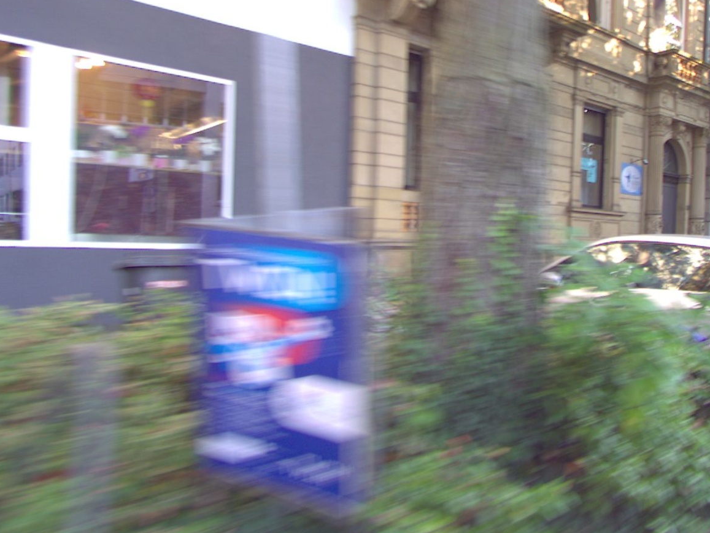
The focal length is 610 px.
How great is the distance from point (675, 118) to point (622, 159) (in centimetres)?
254

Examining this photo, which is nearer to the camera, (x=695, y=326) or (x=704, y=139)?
(x=695, y=326)

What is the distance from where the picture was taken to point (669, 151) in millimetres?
15483

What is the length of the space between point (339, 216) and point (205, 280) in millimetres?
546

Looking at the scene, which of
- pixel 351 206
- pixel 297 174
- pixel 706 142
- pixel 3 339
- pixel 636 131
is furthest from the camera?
pixel 706 142

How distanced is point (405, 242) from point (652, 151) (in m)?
14.4

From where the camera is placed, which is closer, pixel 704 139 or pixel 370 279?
pixel 370 279

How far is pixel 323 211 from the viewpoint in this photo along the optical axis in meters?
2.32

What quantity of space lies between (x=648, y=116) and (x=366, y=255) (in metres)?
14.1

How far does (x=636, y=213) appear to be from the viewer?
13860 mm

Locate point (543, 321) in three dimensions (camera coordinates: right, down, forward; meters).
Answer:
(1.97, 0.55, 6.18)

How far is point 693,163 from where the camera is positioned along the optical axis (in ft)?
49.3

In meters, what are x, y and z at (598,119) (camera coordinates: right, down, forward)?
(5.76, -3.33, 13.75)

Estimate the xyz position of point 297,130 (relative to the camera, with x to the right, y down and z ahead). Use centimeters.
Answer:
(-19, -45, 214)

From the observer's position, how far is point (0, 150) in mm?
7010

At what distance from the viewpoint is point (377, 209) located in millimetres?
2349

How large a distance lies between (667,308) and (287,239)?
10.5ft

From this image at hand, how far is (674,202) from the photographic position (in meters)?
15.2

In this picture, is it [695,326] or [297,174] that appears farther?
[695,326]

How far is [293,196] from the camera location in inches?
85.1

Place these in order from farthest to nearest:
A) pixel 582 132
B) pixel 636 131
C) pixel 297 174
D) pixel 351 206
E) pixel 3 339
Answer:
pixel 636 131
pixel 582 132
pixel 3 339
pixel 351 206
pixel 297 174

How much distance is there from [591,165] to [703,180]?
4192 mm

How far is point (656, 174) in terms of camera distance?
13818 mm
